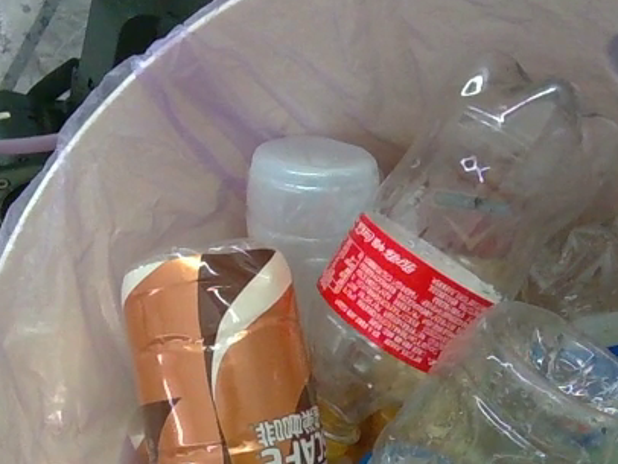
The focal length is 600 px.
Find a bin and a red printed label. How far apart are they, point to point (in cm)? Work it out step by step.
Bin: at (337, 41), depth ~ 21.0 cm
Red printed label: at (378, 285), depth ~ 19.3 cm
Gap in the image plane ~ 8.8 cm
Depth gap = 21.0 - 19.3 = 1.7 cm
Distance = sqrt(gap in the image plane**2 + depth gap**2) = sqrt(8.8**2 + 1.7**2) = 9.0 cm
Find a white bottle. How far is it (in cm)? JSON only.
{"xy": [309, 184], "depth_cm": 22.9}
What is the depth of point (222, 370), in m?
0.18
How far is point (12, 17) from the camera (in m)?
0.78
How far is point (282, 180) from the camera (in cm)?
23.1
